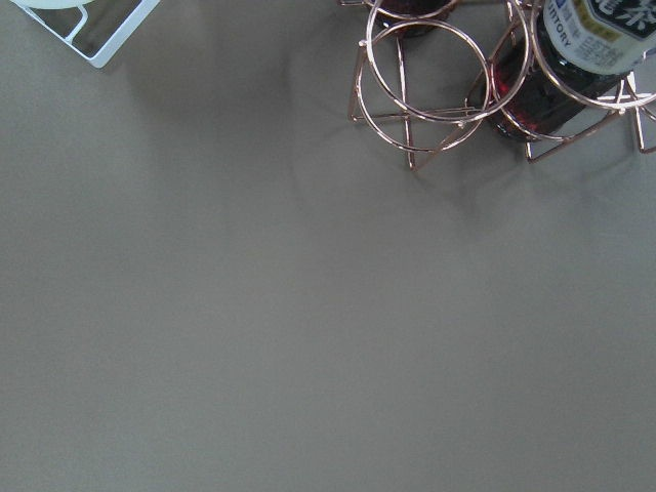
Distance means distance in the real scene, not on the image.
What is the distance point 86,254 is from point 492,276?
0.301 meters

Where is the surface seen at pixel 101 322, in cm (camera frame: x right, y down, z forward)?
(-16.5, 5.4, 34.7)

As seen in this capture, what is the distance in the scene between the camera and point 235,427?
0.344 meters

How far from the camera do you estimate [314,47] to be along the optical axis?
1.201 feet

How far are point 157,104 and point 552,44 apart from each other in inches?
10.63

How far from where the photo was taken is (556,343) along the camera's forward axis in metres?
0.354

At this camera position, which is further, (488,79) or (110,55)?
(110,55)

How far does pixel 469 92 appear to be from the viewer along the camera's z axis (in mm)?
359

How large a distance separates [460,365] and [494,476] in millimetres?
83

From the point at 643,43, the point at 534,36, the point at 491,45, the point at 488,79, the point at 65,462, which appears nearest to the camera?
the point at 643,43

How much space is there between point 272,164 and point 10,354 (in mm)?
234

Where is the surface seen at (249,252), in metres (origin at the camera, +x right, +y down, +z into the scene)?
(-0.058, 0.003, 0.353)

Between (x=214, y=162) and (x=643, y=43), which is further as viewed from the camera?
(x=214, y=162)

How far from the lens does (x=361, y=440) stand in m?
0.345

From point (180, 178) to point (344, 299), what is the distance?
15.2 cm

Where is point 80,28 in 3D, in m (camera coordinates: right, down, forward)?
(-0.184, -0.164, 0.352)

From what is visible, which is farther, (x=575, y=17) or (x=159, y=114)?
(x=159, y=114)

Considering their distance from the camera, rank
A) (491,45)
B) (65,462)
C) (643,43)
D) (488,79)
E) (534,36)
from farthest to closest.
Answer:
(491,45), (65,462), (488,79), (534,36), (643,43)

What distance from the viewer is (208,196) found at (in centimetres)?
35.5

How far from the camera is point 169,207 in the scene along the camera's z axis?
35.4 centimetres

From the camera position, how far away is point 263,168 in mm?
358

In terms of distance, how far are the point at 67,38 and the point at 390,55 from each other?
0.241m

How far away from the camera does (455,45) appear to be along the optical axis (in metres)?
0.368
